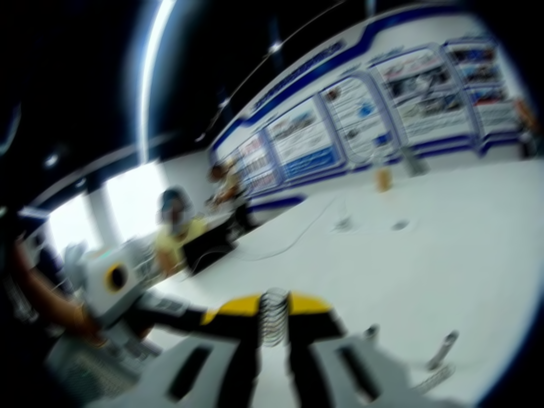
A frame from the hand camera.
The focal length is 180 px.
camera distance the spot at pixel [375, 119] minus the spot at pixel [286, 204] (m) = -1.74
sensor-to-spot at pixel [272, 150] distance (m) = 3.02
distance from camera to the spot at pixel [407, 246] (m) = 0.29
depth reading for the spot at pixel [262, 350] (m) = 0.20
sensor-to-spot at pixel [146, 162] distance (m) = 3.61
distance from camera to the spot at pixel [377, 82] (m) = 1.37
